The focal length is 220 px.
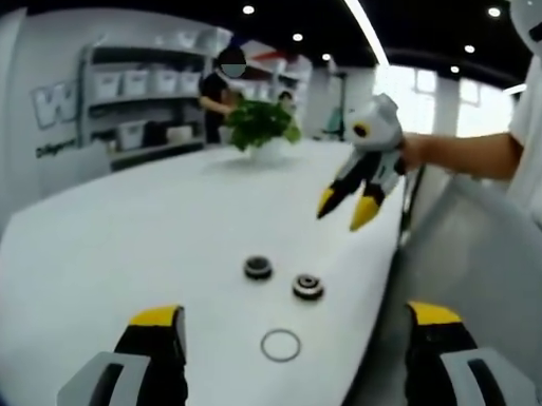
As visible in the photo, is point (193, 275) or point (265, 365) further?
point (193, 275)

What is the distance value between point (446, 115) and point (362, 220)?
5.37 m

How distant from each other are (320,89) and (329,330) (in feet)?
18.02

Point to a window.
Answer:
(421, 87)

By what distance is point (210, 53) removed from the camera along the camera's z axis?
7.078 ft

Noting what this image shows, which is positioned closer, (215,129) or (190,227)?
(190,227)

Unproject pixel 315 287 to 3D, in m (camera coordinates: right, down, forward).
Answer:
(0.058, 0.112, 0.280)

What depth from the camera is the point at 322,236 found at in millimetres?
435

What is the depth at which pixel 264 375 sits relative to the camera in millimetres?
178

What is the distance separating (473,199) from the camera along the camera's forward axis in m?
0.22

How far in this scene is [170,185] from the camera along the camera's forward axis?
73.0cm

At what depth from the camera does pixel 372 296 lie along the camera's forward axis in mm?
276

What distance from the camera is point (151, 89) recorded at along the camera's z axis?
1820mm

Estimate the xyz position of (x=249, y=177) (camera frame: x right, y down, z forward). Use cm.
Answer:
(-7.6, -9.1, 80.5)

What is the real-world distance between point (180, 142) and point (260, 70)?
1.83m

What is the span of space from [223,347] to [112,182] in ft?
2.86

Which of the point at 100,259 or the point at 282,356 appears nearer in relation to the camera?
the point at 282,356

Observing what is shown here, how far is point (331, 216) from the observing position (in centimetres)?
51.7
